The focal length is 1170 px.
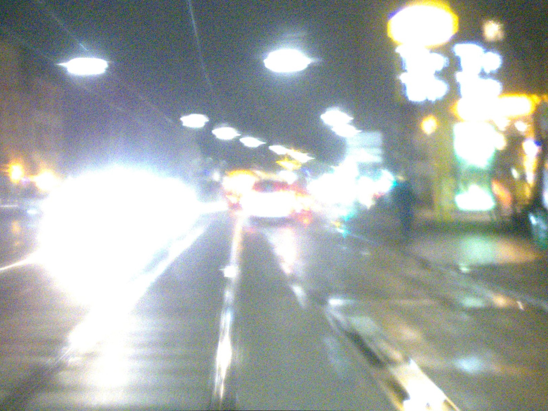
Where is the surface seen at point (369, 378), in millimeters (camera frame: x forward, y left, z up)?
(9654, -781, -1411)

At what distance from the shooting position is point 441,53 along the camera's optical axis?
1734 inches

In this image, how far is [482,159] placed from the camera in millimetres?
37769

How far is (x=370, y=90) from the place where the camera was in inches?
2399

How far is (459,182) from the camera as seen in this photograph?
137 feet

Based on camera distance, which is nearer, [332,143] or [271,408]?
[271,408]

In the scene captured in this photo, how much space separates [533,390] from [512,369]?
3.85 feet

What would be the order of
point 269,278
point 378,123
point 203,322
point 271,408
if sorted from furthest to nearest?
point 378,123 > point 269,278 > point 203,322 > point 271,408

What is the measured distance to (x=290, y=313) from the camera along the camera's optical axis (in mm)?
14844

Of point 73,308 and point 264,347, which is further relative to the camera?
point 73,308

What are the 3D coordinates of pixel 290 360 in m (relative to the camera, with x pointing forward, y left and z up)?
(10.55, -0.15, -1.38)

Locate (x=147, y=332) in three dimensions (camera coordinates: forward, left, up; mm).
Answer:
(12811, 1386, -1375)

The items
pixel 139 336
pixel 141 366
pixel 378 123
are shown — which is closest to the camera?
pixel 141 366

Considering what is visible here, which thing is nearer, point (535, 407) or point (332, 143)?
point (535, 407)

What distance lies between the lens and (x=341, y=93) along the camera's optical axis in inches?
2401

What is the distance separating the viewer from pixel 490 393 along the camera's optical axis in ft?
29.8

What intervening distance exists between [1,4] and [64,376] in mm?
26550

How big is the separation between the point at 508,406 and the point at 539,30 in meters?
26.3

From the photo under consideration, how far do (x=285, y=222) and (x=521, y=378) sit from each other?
40.1 meters

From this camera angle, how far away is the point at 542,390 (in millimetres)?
9293

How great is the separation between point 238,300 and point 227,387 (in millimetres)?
7018

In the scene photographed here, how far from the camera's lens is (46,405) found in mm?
8290

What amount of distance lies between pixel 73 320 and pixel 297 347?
3525 millimetres
